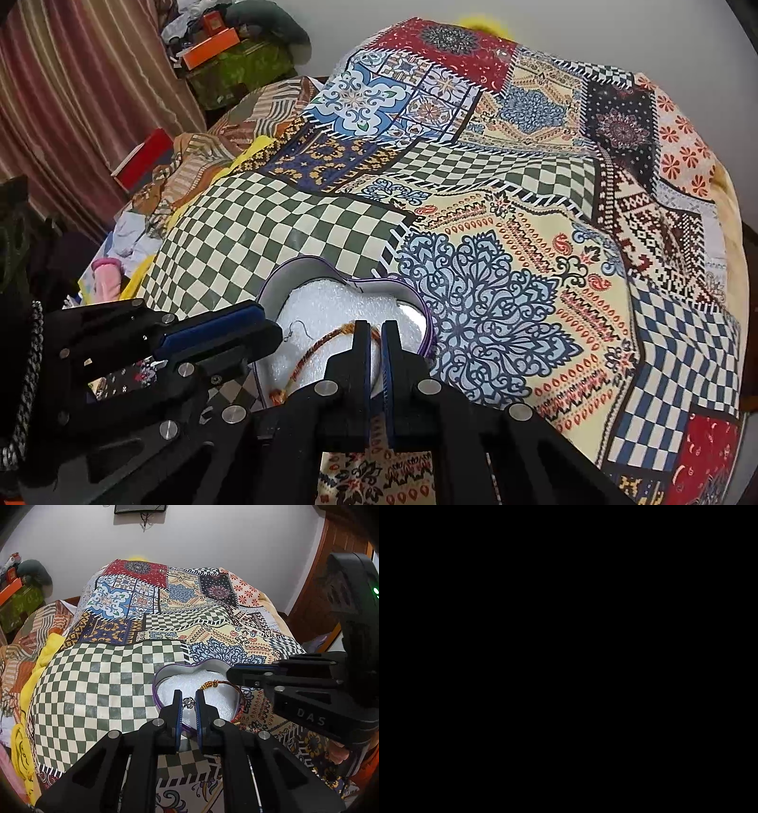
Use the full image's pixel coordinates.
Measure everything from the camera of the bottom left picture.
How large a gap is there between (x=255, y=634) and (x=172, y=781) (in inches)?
11.16

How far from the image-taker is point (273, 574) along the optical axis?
1.330 meters

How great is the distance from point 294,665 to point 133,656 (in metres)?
0.193

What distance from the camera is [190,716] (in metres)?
0.140

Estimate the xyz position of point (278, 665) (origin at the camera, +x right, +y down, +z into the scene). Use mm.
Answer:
(87, 7, 126)

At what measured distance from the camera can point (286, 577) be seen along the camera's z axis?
4.493 feet

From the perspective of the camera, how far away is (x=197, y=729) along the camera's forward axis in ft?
0.274

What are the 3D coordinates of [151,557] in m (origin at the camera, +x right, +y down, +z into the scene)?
(-0.327, -0.861, 1.005)

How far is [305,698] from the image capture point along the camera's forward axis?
0.210 feet

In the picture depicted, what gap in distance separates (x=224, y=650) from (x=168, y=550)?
47.33 inches

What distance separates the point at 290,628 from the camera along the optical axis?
1704 mm

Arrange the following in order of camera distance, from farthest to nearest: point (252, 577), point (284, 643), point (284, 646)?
point (252, 577) → point (284, 643) → point (284, 646)

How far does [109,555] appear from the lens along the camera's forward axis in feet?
2.837

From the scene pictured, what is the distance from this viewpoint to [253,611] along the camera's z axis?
0.526 meters

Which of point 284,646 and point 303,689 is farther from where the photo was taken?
point 284,646

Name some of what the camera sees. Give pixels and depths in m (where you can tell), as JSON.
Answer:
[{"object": "patchwork bedspread", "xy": [178, 623], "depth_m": 0.307}, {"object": "bracelet", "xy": [214, 683]}, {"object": "small silver earring", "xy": [188, 702], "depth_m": 0.149}, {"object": "yellow cloth", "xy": [31, 682]}, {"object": "heart-shaped purple tin", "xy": [166, 670], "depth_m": 0.167}, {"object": "wooden door", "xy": [316, 592]}]

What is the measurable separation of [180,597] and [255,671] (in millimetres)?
426

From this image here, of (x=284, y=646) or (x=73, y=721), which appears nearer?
(x=73, y=721)
